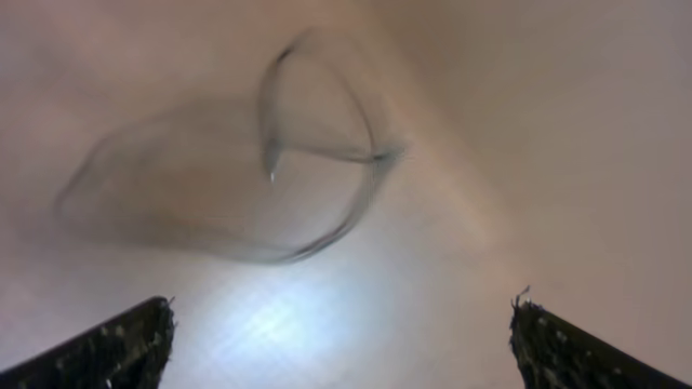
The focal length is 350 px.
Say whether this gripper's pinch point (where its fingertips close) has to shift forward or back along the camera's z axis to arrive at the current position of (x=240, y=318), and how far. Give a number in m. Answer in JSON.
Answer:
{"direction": "forward", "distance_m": 0.220}

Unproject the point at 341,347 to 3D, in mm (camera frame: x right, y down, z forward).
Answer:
(-6, 150, 345)

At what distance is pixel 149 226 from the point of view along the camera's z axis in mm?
298

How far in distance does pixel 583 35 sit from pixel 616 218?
0.168 metres

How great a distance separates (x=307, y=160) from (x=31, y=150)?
0.225 metres

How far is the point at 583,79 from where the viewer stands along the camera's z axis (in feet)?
0.851

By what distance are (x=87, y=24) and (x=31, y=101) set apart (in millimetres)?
80

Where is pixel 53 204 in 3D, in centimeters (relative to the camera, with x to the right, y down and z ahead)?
(-23.4, 0.8, 27.7)

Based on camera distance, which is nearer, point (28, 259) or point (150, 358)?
point (150, 358)

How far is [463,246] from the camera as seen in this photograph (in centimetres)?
41.2

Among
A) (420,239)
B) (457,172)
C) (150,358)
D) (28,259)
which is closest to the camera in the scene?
(150,358)

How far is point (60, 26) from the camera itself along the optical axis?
0.293 m

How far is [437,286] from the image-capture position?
1.289 feet

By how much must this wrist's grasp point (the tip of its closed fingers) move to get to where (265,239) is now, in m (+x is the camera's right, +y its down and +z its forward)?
(-0.076, 0.008, 0.236)

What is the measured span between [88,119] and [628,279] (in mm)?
518

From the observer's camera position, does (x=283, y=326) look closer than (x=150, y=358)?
No

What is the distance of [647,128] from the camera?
249 mm

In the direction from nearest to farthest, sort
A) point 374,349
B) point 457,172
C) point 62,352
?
point 62,352 → point 374,349 → point 457,172

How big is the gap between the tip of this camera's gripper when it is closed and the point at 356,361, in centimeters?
28.6

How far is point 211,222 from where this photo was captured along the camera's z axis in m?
0.317

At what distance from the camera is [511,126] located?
1.085 ft

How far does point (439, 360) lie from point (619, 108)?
0.293 meters

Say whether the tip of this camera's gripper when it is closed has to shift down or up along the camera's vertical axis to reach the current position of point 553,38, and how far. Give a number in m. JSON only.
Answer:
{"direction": "up", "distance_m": 0.150}

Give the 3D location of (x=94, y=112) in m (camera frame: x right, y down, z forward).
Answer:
(-0.214, -0.070, 0.294)

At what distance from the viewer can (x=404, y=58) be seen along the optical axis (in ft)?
1.230

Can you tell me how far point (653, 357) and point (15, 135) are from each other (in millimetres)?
648

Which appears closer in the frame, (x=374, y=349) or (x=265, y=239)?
(x=265, y=239)
